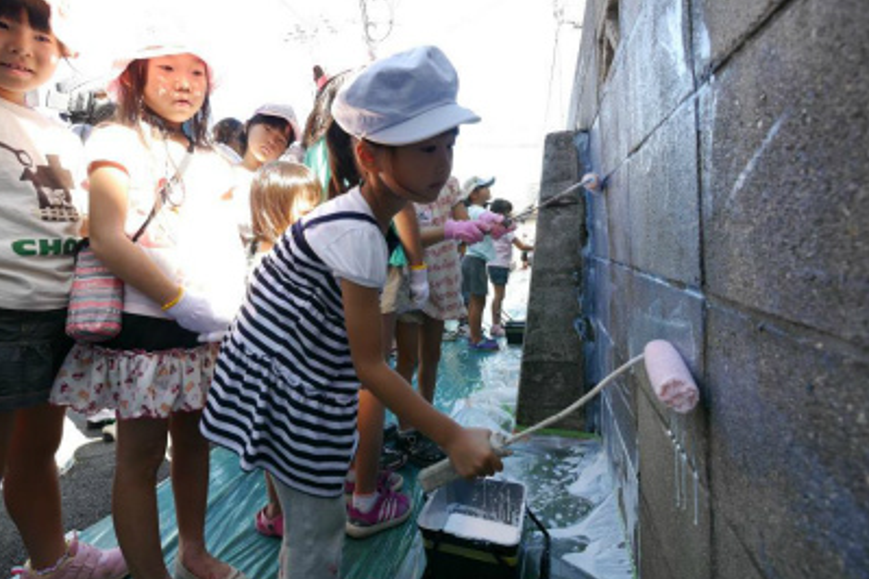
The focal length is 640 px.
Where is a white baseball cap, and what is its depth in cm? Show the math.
Position in the image: (401, 99)
Opposite edges: (332, 114), (456, 88)
Apparent span = sqrt((456 - 332)^2 + (114 - 88)^2) = 127 px
Physical span: about 20.2 cm
Distance from the camera = focal length * physical span / apparent span = 640 * 20.2 / 127 = 101.8 cm
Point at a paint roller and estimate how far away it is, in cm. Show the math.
Position in the image: (661, 384)
Opposite edges: (419, 479), (687, 366)
Apparent span = sqrt((687 - 419)^2 + (479 - 366)^2) = 291 px
Physical span: about 37.6 cm
Distance from the camera = focal length * physical span / apparent span = 640 * 37.6 / 291 = 82.7 cm
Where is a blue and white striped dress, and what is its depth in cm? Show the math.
Position in the image: (297, 353)
Opposite edges: (271, 473), (336, 199)
Apparent span = sqrt((336 - 271)^2 + (473 - 199)^2) = 282 px
Physical span: about 46.7 cm
Distance from the camera = focal length * physical span / apparent span = 640 * 46.7 / 282 = 106.0 cm
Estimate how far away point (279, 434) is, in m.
1.059
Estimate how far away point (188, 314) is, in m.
1.191
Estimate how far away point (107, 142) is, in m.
1.173
